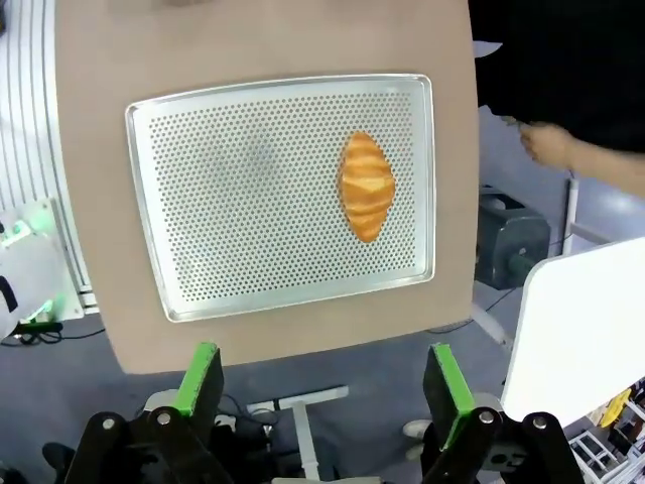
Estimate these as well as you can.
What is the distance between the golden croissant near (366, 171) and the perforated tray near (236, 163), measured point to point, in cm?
approximately 16.5cm

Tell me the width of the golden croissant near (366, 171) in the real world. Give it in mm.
approximately 69mm

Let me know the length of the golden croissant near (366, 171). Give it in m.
approximately 0.142m

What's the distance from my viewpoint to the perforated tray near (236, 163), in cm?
approximately 45.1cm

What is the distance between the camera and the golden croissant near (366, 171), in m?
approximately 0.442m

